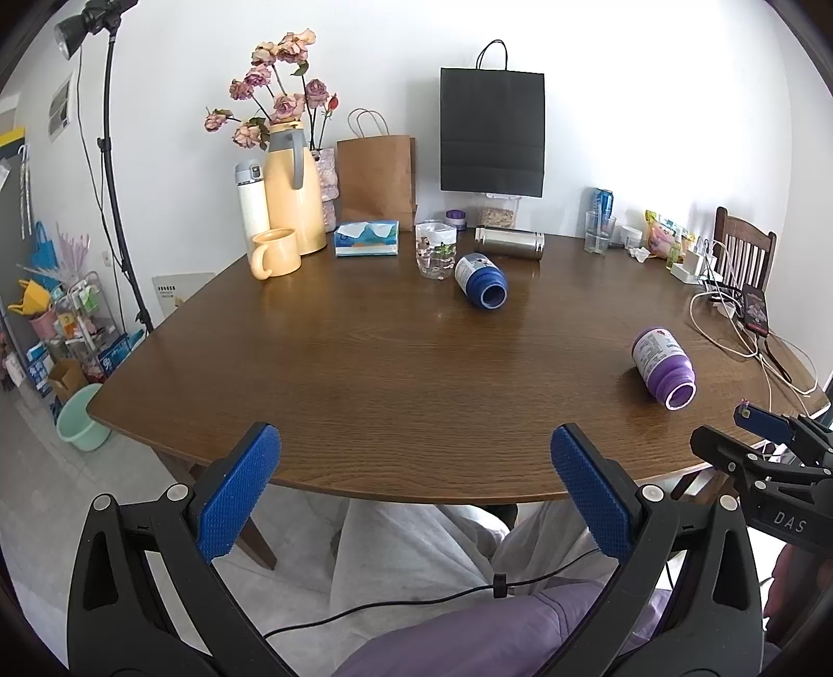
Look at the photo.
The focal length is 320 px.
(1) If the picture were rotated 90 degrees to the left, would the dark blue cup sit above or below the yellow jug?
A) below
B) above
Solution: B)
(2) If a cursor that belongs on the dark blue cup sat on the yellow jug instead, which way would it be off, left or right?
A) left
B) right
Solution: A)
